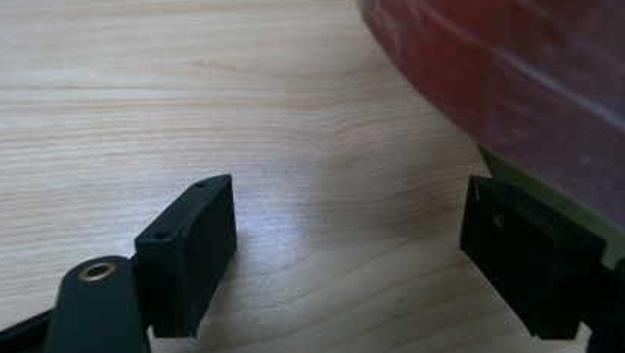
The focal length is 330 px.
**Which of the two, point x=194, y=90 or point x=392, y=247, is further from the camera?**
point x=194, y=90

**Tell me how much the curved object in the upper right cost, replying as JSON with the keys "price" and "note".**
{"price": null, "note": "The price can't be told from the photo."}

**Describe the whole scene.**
Two gripper jaws reach in from the lower left and lower right over a surface with a wood grain pattern. Part of a curved, shiny object fills the upper right corner, with something greenish beneath it. The rest of the surface in view is clear.

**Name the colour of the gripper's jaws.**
The gripper's jaws are black.

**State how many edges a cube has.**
Twelve edges

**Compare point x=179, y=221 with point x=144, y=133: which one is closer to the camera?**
point x=179, y=221

